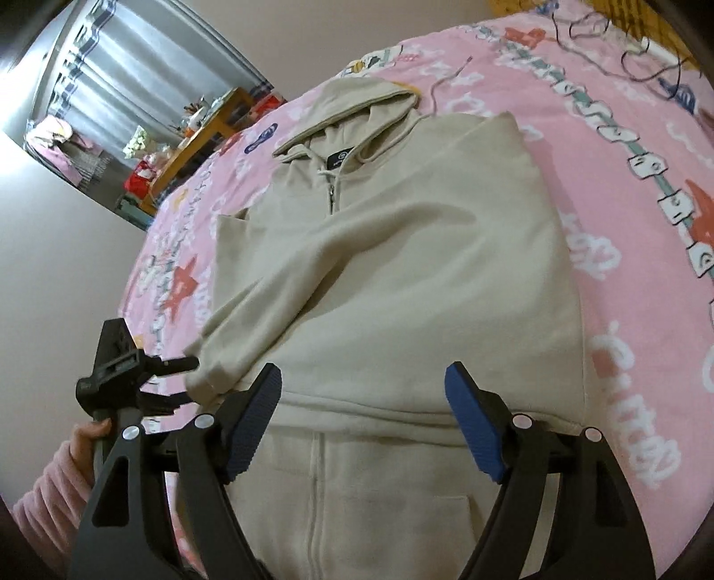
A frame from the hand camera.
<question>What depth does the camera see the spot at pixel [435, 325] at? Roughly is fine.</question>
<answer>21 cm.</answer>
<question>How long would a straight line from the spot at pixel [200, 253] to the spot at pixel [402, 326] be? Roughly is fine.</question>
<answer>My estimate is 51 cm.</answer>
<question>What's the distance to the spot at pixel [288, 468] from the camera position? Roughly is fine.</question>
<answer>Close to 25 cm.</answer>
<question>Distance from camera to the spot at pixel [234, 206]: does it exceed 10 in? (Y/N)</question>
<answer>Y</answer>
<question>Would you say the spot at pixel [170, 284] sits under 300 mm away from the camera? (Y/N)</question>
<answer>N</answer>
